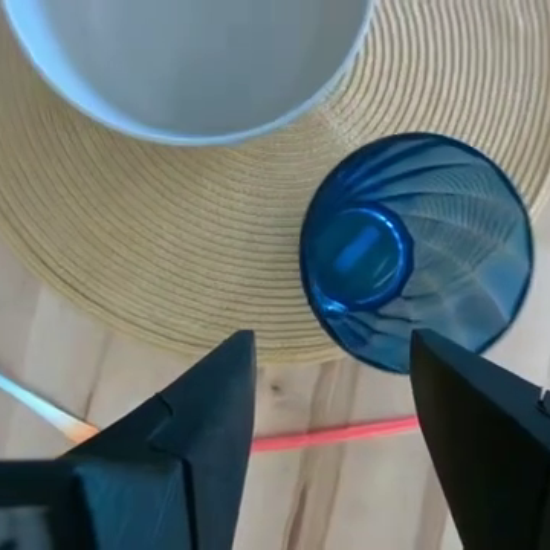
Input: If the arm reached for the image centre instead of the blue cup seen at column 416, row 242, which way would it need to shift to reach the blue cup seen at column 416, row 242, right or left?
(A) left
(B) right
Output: (B)
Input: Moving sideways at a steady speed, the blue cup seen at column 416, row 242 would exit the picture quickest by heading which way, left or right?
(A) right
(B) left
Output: (A)
